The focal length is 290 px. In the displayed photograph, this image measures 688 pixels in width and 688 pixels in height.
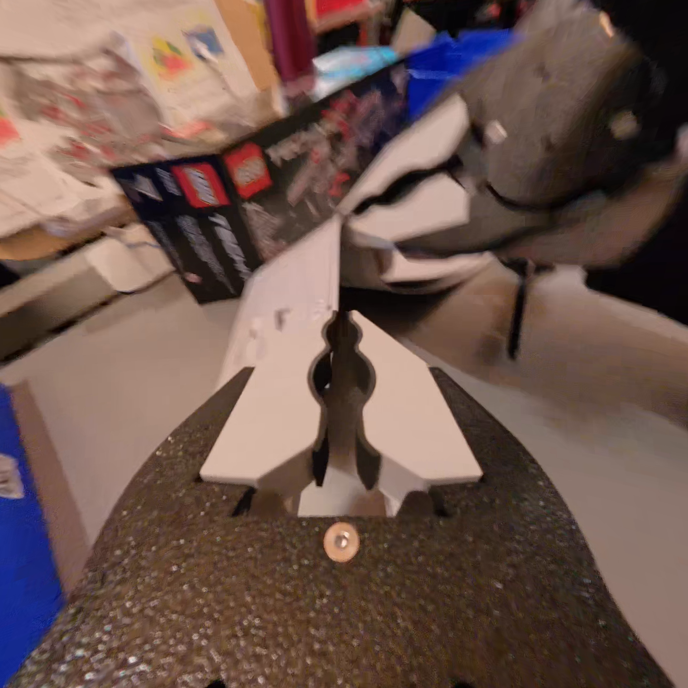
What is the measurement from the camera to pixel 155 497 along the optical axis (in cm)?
6.0

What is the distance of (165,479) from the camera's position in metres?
0.063

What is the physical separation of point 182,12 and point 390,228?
0.331m

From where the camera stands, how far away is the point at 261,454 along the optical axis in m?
0.069

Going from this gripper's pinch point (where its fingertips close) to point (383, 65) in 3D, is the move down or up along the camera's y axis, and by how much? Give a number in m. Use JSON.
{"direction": "up", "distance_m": 0.259}

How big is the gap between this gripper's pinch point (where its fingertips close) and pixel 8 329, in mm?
437

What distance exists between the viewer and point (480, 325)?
247 millimetres

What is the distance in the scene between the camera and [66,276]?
0.392 metres

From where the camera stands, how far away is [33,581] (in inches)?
6.37

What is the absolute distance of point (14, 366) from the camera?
30.0 cm

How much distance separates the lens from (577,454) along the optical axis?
17.8 cm

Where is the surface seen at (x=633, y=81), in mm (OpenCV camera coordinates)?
(92, -83, 92)

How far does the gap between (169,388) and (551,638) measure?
0.282 meters

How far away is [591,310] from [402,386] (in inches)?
9.59

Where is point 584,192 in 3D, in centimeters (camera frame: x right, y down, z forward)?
(8.9, -5.6, 10.7)

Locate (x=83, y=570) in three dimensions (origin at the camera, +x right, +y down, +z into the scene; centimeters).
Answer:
(-16.2, 14.1, 18.0)

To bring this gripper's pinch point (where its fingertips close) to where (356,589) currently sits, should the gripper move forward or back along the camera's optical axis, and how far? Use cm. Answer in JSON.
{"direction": "back", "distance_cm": 10.8}

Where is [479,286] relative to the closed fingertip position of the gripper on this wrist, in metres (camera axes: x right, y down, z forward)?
(0.129, -0.040, 0.121)

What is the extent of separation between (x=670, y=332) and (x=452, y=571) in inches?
11.38

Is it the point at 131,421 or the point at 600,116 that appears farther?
the point at 131,421

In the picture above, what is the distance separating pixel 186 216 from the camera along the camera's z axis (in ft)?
0.785

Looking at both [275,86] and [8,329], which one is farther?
[8,329]

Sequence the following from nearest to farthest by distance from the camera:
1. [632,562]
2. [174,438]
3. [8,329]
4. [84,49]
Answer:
[174,438], [632,562], [84,49], [8,329]

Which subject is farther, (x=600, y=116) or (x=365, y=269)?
(x=365, y=269)

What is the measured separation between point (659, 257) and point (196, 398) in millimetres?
298

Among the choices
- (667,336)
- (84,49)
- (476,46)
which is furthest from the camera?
(476,46)

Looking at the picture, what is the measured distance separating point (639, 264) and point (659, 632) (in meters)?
0.167
